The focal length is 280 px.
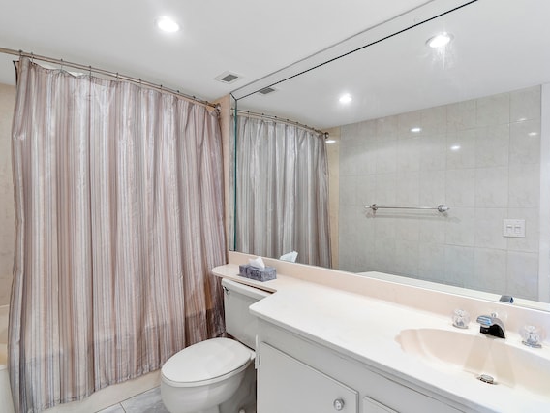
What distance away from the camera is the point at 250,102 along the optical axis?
227cm

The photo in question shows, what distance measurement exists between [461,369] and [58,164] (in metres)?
2.22

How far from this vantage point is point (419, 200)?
1.48 metres

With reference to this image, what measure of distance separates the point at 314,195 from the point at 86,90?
1.62m

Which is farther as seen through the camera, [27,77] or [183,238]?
[183,238]

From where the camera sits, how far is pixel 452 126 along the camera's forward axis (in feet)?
4.49

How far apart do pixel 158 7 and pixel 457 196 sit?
165cm

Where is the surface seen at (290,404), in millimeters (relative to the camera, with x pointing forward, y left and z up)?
(1145, -59, -811)

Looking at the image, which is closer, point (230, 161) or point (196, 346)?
point (196, 346)

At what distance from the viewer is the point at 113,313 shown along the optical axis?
175cm

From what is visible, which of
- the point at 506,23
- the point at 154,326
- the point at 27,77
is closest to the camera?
the point at 506,23

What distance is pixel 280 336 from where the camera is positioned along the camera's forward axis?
3.95 feet

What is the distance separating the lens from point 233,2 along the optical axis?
49.0 inches

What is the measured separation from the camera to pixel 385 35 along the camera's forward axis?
1.46m

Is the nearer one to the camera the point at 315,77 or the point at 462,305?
the point at 462,305

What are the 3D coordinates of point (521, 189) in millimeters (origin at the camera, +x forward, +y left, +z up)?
(1205, -1014, 70)

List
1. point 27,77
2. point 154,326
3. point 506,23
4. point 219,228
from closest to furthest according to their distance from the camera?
point 506,23, point 27,77, point 154,326, point 219,228

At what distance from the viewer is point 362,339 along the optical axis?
1000 mm

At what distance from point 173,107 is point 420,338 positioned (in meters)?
2.08

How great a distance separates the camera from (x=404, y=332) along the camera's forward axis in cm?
110

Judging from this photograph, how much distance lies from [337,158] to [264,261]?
0.92 metres

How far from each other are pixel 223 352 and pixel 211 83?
1.85m

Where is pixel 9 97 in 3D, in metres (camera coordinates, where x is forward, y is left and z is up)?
(2.07, 2.08, 0.85)
